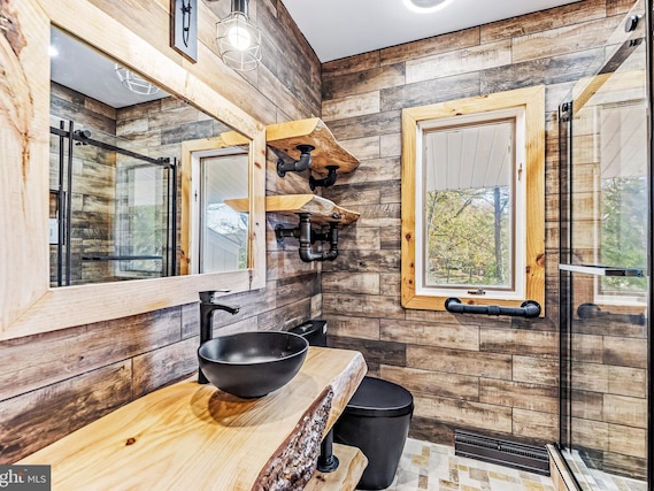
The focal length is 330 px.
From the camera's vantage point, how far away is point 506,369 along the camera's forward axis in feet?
6.04

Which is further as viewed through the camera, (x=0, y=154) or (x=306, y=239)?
(x=306, y=239)

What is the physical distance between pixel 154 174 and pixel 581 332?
2.04 meters

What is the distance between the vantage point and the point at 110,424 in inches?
32.1

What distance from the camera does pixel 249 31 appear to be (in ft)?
4.19

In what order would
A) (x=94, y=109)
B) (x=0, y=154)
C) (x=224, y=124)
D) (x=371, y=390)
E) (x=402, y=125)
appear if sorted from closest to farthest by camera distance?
(x=0, y=154) < (x=94, y=109) < (x=224, y=124) < (x=371, y=390) < (x=402, y=125)

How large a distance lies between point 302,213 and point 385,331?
0.99 meters

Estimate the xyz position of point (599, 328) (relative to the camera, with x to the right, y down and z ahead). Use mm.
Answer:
(1329, 403, 1537)

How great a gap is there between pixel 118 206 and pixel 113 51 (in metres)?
0.41

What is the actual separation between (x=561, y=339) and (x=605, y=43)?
1.59m

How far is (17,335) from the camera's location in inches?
27.1

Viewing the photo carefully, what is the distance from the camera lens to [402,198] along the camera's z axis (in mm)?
2059

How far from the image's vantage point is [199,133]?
1.19 m

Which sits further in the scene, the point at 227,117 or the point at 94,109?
the point at 227,117

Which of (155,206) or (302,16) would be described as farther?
(302,16)

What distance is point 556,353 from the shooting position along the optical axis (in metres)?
1.75

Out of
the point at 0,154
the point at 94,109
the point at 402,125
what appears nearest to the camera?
the point at 0,154

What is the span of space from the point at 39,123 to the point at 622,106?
2.11 metres

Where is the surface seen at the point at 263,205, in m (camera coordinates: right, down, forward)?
(-0.30, -0.19, 1.56)

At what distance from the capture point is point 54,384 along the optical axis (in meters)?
0.79

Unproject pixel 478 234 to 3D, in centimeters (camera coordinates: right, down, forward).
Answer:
(95, -7, 200)

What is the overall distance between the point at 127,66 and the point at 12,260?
0.59 meters

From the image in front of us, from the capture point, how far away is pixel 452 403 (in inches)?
76.4
